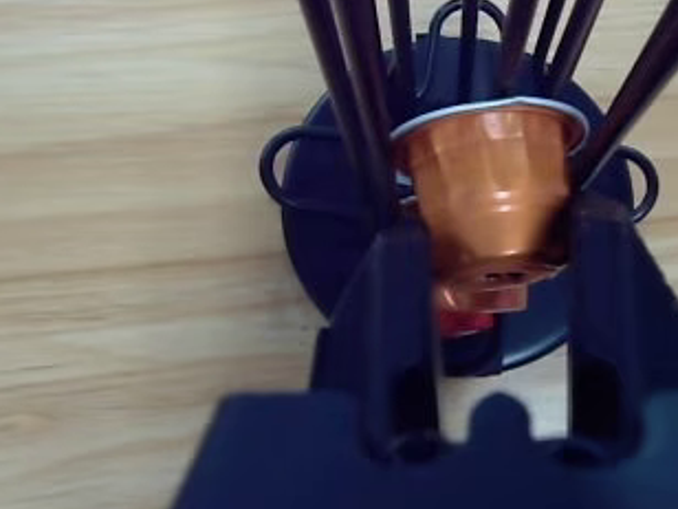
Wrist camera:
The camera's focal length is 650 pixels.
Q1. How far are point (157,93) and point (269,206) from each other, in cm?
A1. Approx. 5.3 cm.

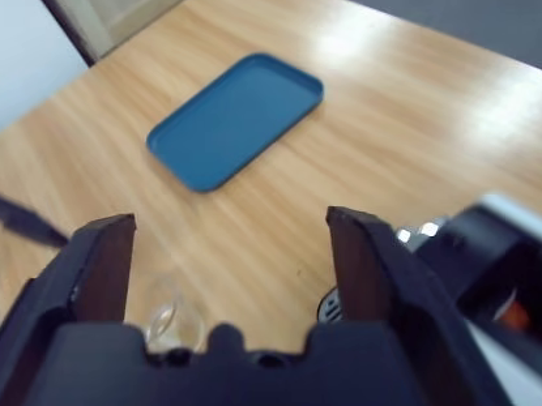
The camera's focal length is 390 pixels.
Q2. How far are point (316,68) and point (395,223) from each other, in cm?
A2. Approx. 27.9 cm.

